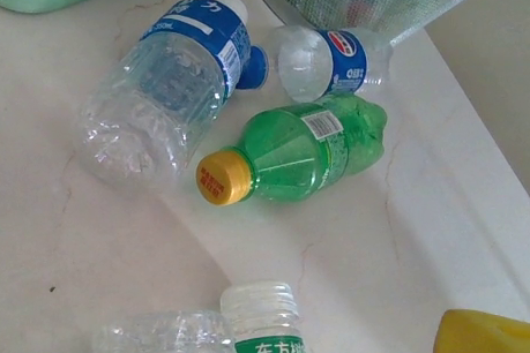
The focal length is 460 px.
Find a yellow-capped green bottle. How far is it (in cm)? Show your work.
Position in the image: (296, 149)
Edges: (281, 107), (304, 199)
Size in the image = √((304 - 281)² + (199 - 107)²) = 95 px
Physical size ≈ 5.8 cm
Distance from the camera = focal length × physical size / size in the image = 460 × 5.8 / 95 = 28.1 cm
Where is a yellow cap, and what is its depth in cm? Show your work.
Position in the image: (224, 172)
Edges: (196, 177), (251, 177)
Size in the image = 251 - 196 = 55 px
Physical size ≈ 3.1 cm
Distance from the camera = focal length × physical size / size in the image = 460 × 3.1 / 55 = 25.9 cm
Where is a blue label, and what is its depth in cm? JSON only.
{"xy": [346, 51], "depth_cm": 34.7}
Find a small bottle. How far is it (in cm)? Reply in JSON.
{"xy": [316, 64], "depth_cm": 32.9}
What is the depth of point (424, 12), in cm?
40.1
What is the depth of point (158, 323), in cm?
18.0
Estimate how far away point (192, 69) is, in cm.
23.8
